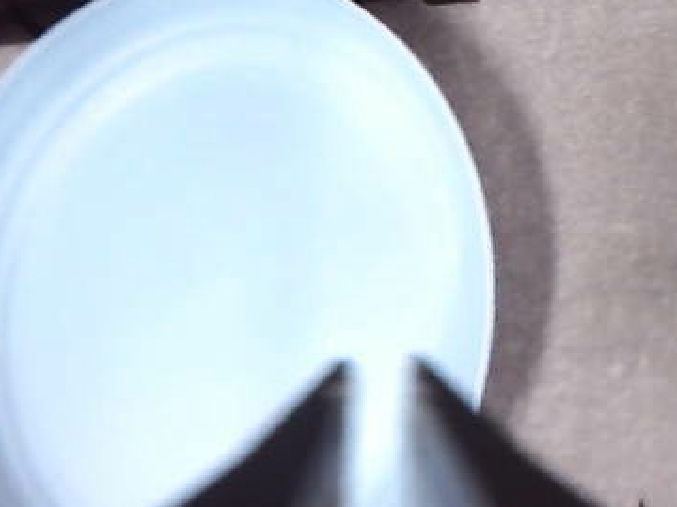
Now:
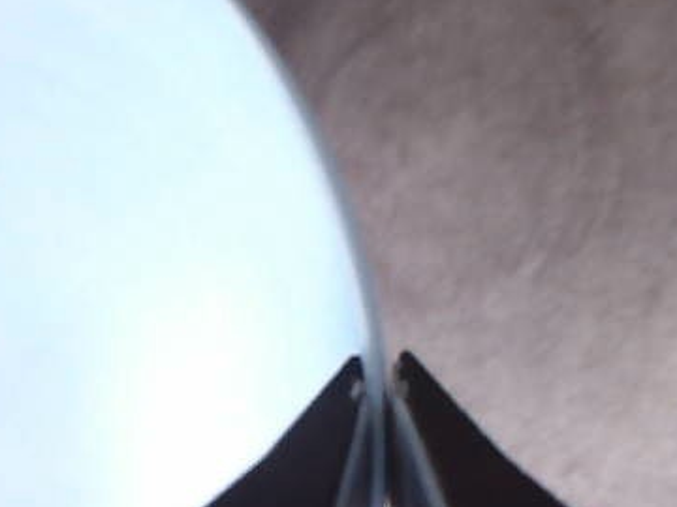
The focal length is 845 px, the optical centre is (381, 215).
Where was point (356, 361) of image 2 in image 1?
on the gripper
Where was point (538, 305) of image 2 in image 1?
hidden
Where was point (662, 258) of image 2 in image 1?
hidden
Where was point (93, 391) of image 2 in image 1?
out of view
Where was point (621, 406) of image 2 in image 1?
out of view
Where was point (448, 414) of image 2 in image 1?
on the gripper
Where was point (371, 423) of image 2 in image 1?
on the gripper
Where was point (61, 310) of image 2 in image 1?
out of view
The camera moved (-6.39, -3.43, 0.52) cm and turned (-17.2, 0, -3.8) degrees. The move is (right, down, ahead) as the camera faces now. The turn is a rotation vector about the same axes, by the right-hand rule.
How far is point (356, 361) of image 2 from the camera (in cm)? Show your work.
In image 1: it moves with the camera, so can't triangulate
Depth by eye ≈ 12.8 cm
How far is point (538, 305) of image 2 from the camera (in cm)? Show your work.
In image 1: hidden, so can't triangulate
Depth by eye ≈ 24.7 cm
